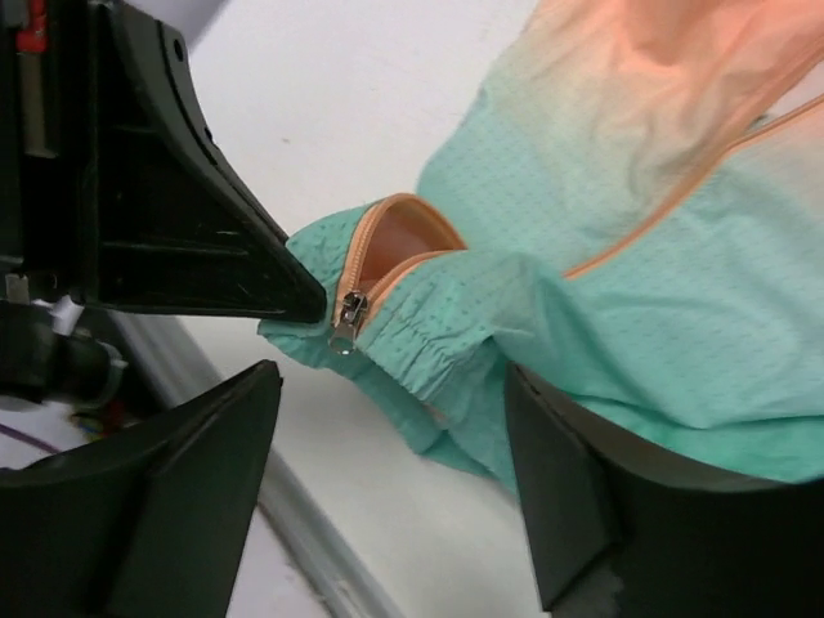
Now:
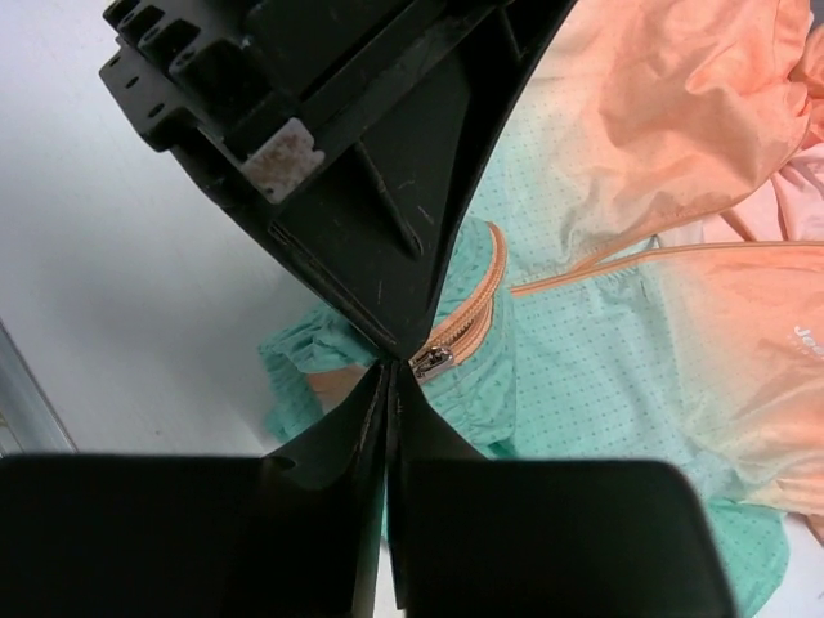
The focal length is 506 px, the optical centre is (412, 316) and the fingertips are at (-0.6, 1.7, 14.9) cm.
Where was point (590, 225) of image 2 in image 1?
[654, 159]
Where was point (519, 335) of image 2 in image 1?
[616, 298]
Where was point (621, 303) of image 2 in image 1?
[727, 213]
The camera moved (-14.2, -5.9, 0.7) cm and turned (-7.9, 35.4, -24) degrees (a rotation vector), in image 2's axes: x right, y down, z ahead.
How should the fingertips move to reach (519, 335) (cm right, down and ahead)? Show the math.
Same point in image 1: (616, 298)
Lens distortion: small
With the camera's turn undone = (616, 298) rotated by (7.9, -35.4, 24) degrees = (305, 246)
Disparity in x = 305 - 519 = -214 px
Pixels from centre = 305 - 412 = -107 px
Depth = (focal length * move right - pixels from centre * move ahead) / disparity = (506 * (-14.2) - (-107) * 0.7) / (-214) = (-7185.2 - (-74.9)) / (-214) = -7110.3 / (-214) = 33.2 cm
Right of the camera = (x - centre x) * depth / focal length = (519 - 412) * 33.2 / 506 = 7.0 cm
Down from the camera = (y - centre y) * depth / focal length = (335 - 316) * 33.2 / 506 = 1.2 cm
From the fingertips = (right, down, depth) - fingertips = (7.0, 1.2, 33.2) - (-0.6, 1.7, 14.9) = (7.6, -0.5, 18.3) cm
Is that point where the fingertips would close? no
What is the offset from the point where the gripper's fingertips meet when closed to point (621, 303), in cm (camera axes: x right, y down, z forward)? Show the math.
Same point in image 1: (727, 213)
Lens distortion: small
With the camera's turn undone = (727, 213) rotated by (7.9, -35.4, 24) degrees = (416, 220)
Disparity in x = 416 - 621 = -205 px
Pixels from centre = 416 - 412 = 4 px
Depth = (focal length * move right - pixels from centre * move ahead) / disparity = (506 * (-14.2) - 4 * 0.7) / (-205) = (-7185.2 - 2.8) / (-205) = -7188 / (-205) = 35.1 cm
Right of the camera = (x - centre x) * depth / focal length = (621 - 412) * 35.1 / 506 = 14.5 cm
Down from the camera = (y - centre y) * depth / focal length = (303 - 316) * 35.1 / 506 = -0.9 cm
From the fingertips = (right, down, depth) - fingertips = (14.5, -0.9, 35.1) - (-0.6, 1.7, 14.9) = (15.1, -2.6, 20.2) cm
Is that point where the fingertips would close? no
